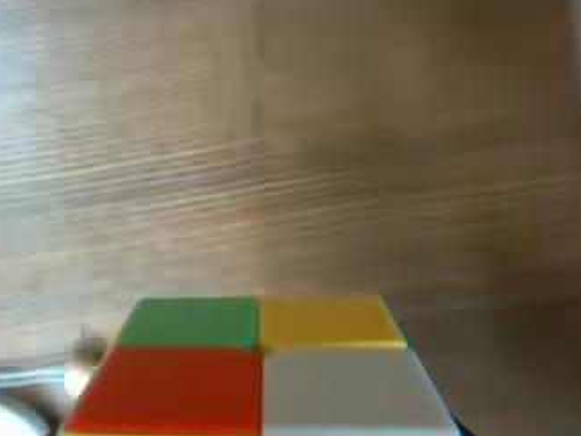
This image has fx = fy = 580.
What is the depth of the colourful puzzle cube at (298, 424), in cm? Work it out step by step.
Physical size ≈ 4.8 cm
Endpoints: (67, 424), (454, 424)
Size in pixels = 454 - 67 = 387 px
Depth = focal length * physical size / size in pixels = 580 * 4.8 / 387 = 7.2 cm
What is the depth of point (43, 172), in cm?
16.4
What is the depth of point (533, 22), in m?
0.156
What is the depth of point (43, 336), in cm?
18.0
